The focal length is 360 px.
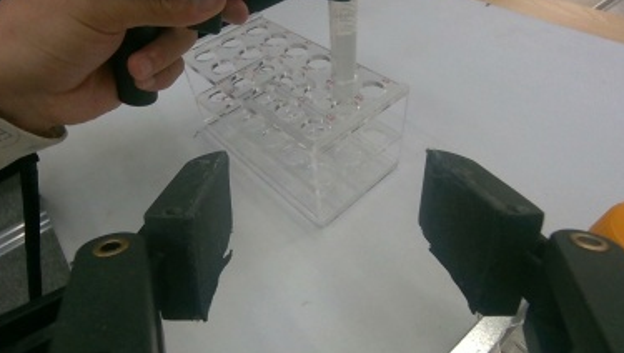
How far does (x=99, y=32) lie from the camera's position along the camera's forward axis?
0.162m

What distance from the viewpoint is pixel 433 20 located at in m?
0.413

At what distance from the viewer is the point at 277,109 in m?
0.225

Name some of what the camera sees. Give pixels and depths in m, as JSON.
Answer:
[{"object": "tube", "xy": [343, 30], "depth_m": 0.211}]

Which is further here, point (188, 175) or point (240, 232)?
point (240, 232)

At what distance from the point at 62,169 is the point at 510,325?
0.337m

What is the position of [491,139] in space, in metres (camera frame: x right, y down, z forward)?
(0.140, -0.029, 0.287)

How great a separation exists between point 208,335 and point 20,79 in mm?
164

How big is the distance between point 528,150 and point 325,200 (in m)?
0.160

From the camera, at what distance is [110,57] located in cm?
19.8

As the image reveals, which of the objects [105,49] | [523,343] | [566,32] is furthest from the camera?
[566,32]

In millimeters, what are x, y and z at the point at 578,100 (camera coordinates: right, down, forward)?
(223, -63, 309)

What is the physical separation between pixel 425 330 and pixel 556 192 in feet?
0.455

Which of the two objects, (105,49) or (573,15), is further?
(573,15)

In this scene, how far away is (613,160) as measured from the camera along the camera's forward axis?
26.4cm

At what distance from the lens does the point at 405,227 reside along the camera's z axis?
240mm

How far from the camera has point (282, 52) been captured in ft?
0.859

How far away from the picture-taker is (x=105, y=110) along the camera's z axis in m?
0.210
